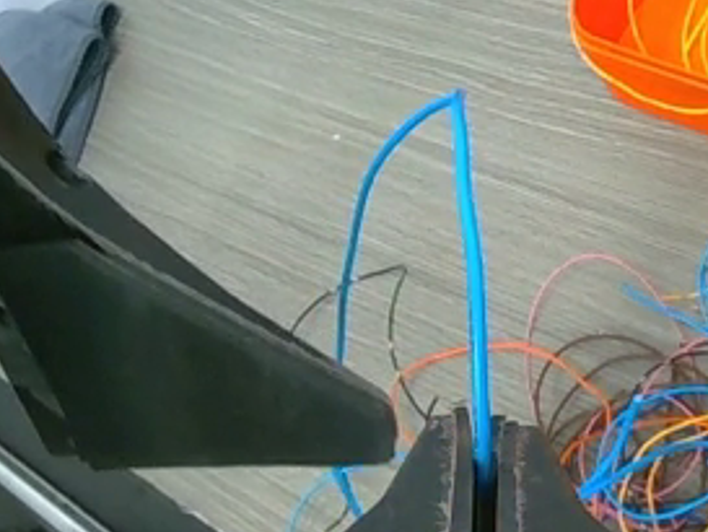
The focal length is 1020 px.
Which is at a greater distance from the camera, the spot at (107, 201) or the spot at (58, 522)? Tell me briefly.
The spot at (58, 522) is the more distant one.
I need to know: is the spot at (216, 169) over 1000 mm from the camera?
No.
the depth at the spot at (198, 27), in mm? Tell me briefly.
Around 676 mm.
How far away from the viewer does the spot at (527, 167) sit, in mm? Tell me briefly.
508 mm from the camera.
Tell me the distance from the viewpoint to the spot at (271, 528). Measure in mm. Tell me briefly.
The spot at (271, 528) sits about 515 mm away.
depth from camera for the spot at (330, 525)
Measure in mm. Tell me briefly.
Maybe 497 mm.
